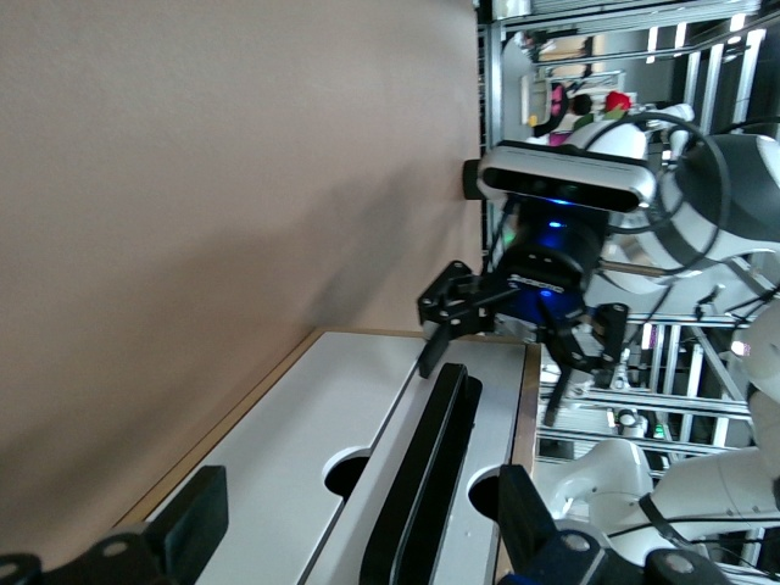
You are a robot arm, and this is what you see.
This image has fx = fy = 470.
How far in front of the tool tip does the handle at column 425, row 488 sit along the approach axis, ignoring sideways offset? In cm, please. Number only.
8.9
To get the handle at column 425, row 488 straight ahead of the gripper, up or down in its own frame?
down
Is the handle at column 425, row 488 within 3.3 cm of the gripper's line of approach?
nope
